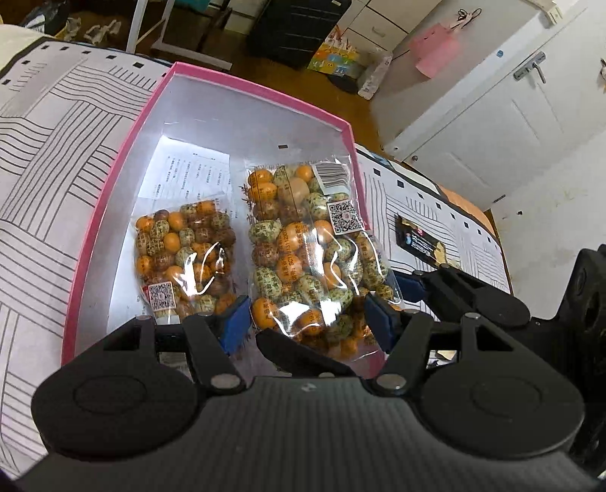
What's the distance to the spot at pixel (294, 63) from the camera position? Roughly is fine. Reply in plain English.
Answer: 1.3 m or so.
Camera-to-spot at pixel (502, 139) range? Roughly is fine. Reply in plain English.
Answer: It's 1.2 m away.
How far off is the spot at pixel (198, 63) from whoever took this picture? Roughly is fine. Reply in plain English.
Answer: Roughly 1.0 m.
